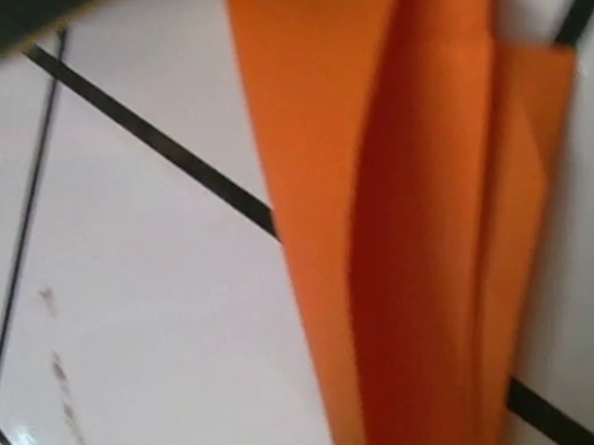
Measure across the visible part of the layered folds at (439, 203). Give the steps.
True size ≈ 4.1 cm
Edge pixels: (282, 244), (557, 174)
Size in pixels = √((557 - 282)² + (244 - 174)²) = 284 px
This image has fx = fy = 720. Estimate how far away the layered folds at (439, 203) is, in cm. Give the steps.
Distance = focal length × true size / size in pixels = 720 × 4.1 / 284 = 10.4 cm
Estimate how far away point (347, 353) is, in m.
0.10
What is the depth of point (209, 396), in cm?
13.4
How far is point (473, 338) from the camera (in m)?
0.09
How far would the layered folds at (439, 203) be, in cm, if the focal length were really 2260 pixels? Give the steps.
Distance = focal length × true size / size in pixels = 2260 × 4.1 / 284 = 32.6 cm
